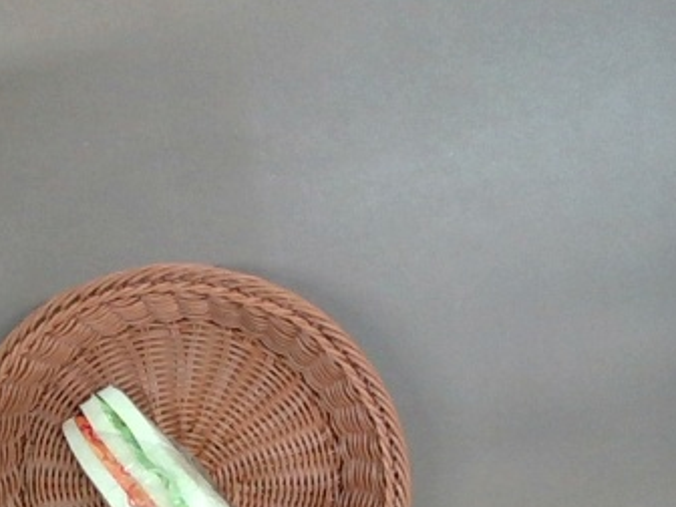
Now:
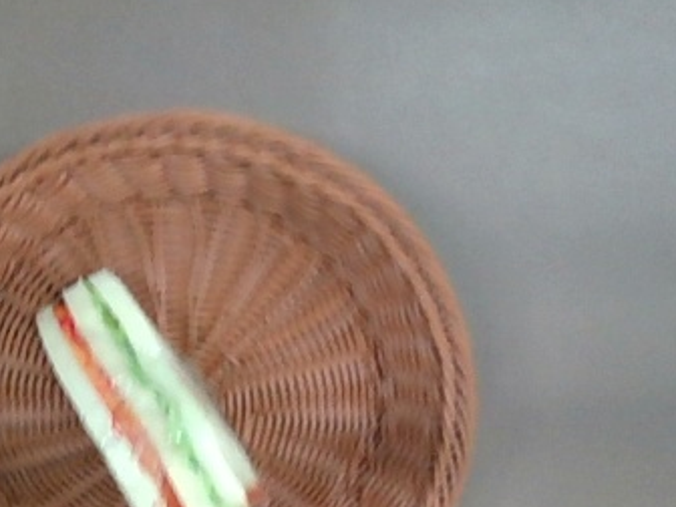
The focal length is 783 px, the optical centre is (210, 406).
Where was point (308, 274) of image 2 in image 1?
[267, 369]
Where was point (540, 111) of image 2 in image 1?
[425, 225]
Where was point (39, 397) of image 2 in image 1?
[70, 489]
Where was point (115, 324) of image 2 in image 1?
[123, 425]
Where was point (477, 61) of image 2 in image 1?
[371, 195]
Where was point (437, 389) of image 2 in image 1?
[376, 444]
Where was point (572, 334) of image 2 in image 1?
[482, 388]
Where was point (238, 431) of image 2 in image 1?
[229, 498]
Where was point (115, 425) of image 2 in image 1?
[130, 501]
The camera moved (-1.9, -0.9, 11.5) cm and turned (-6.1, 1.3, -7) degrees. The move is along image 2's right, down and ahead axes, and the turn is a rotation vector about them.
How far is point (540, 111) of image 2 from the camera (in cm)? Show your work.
In image 1: (425, 225)
Lens distortion: small
With the camera's turn undone = (425, 225) rotated by (6.1, -1.3, 7) degrees = (438, 164)
Parallax in x = 438 − 540 = -102 px
Pixels from centre = 438 − 210 = 228 px
Depth = (focal length × move right − pixels from centre × move ahead) ÷ parallax = (783 × (-1.9) − 228 × 11.5) ÷ (-102) = (-1487.7 − 2622) ÷ (-102) = -4109.7 ÷ (-102) = 40.3 cm
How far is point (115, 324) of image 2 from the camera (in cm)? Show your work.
In image 1: (123, 425)
Lens distortion: small
With the camera's turn undone = (123, 425) rotated by (6.1, -1.3, 7) degrees = (108, 330)
Parallax in x = 108 − 115 = -7 px, too small to triangulate
Depth by eye ≈ 37.3 cm
